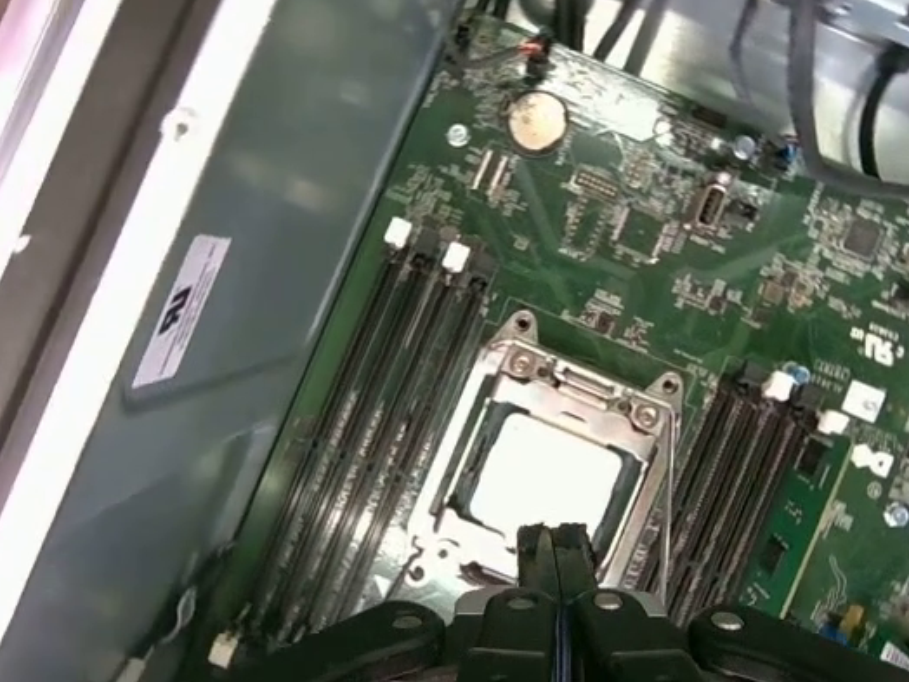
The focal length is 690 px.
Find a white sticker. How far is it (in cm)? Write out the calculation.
Pixel: (179, 314)
Opposite edges: (153, 382), (212, 236)
Apparent span = sqrt((212 - 153)^2 + (382 - 236)^2) = 157 px
Real span: about 3.0 cm
Distance from the camera = focal length * real span / apparent span = 690 * 3.0 / 157 = 13.2 cm
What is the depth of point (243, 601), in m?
0.235
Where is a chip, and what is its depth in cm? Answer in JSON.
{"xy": [863, 238], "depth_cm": 24.3}
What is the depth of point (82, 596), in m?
0.139
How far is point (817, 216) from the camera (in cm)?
24.3
